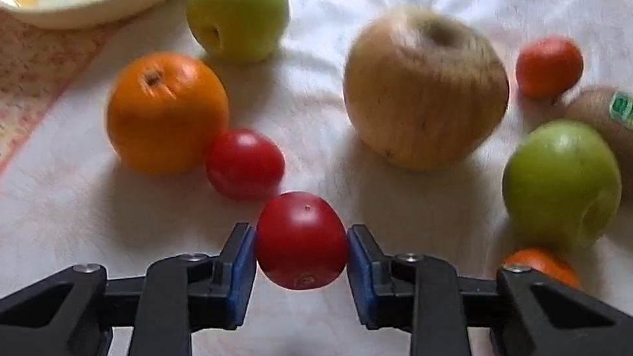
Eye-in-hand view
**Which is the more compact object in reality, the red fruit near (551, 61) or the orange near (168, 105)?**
red fruit

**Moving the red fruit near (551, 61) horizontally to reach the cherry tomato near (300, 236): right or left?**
left

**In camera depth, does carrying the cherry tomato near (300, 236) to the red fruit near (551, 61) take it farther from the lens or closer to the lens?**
farther

